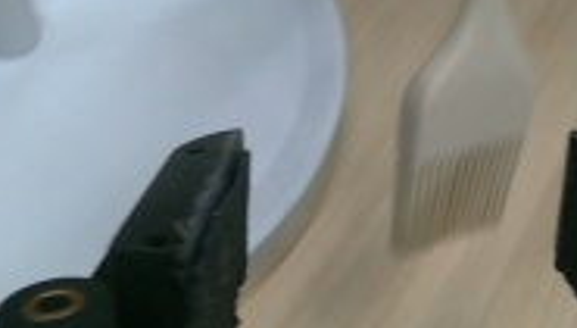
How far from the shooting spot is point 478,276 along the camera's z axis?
0.190 m

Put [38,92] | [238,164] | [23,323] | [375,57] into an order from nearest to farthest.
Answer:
[23,323] → [238,164] → [38,92] → [375,57]

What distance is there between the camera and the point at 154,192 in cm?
8.5

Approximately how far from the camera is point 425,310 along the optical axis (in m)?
0.184

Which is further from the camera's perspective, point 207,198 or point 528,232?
point 528,232

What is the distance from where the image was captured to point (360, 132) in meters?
0.216

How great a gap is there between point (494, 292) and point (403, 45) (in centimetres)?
9.5

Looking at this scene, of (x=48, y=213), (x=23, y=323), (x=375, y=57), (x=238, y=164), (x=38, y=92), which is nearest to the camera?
(x=23, y=323)

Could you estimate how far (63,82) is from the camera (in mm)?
208

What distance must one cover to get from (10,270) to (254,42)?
0.099m

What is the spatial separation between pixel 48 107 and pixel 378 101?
102 millimetres

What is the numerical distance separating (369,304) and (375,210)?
29 millimetres

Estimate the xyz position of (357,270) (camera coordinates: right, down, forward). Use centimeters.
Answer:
(2.0, 2.9, 19.0)

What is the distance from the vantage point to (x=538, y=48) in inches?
9.52

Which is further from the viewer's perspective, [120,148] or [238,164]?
[120,148]

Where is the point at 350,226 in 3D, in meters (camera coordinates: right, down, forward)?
(0.019, 0.018, 0.197)

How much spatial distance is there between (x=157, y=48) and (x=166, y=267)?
0.513ft

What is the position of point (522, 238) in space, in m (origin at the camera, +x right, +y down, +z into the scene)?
(0.070, 0.022, 0.197)

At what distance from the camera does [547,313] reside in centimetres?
18.5

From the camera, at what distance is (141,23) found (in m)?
0.223

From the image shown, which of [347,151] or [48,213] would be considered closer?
[48,213]

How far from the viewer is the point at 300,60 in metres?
0.218
